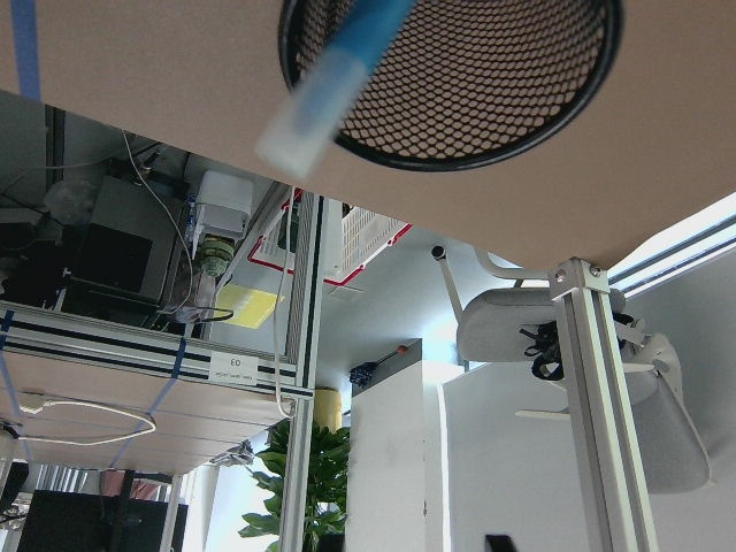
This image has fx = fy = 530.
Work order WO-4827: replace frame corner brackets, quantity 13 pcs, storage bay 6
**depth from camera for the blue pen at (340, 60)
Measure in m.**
0.178 m.

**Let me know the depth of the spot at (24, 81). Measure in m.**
Approximately 0.286 m.

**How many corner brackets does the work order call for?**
The work order calls for 13 pcs.

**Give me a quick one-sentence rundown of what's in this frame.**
It's an upside-down view of a workspace, with a blurry blue and white object in front of a black mesh item on a tan surface, plus metal frames, a grey chair, a white cabinet and a leafy plant.

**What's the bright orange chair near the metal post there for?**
The chair near the metal post is grey, not orange, and the photo doesn't show what it's there for.

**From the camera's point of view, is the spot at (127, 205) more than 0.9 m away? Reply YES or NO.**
YES.

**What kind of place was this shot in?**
An indoor lab or workshop-like room

